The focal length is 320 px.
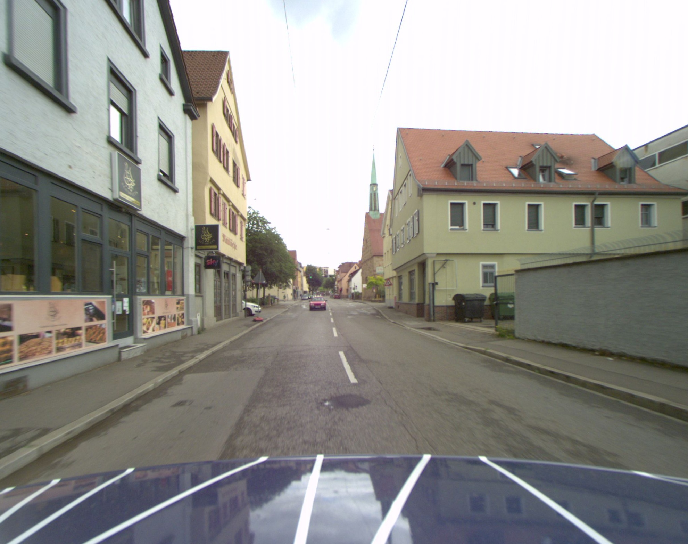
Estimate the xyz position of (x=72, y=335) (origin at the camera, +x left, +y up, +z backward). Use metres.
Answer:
(5.20, -1.21, -5.56)

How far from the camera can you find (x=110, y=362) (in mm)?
6424

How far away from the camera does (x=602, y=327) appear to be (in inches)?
290

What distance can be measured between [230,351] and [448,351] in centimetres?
663

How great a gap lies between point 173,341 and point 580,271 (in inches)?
444

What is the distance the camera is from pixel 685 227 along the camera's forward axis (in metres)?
22.0

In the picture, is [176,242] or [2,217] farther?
[176,242]

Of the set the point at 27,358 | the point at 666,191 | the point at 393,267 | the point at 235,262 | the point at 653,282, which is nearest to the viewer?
the point at 27,358

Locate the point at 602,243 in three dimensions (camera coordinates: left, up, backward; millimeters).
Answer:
(-13914, 1479, -18513)

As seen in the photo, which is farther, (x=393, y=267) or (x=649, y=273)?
(x=393, y=267)

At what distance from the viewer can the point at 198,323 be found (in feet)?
39.3

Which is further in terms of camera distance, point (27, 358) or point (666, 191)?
point (666, 191)

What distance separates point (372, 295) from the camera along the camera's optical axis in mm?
66090

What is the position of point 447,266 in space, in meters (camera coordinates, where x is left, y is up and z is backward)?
(-5.37, 0.21, -17.32)

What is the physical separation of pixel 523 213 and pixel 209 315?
1681cm

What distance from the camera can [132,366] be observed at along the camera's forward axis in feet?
22.5

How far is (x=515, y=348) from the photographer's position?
9234 millimetres

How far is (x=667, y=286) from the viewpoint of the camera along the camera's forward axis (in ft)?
20.2

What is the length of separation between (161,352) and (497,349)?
9610 millimetres

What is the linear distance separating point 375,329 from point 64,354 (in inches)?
455

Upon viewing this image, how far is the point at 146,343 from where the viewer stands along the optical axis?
7.79 m

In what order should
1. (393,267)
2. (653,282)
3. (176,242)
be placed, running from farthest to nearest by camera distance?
1. (393,267)
2. (176,242)
3. (653,282)

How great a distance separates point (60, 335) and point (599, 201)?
2367cm
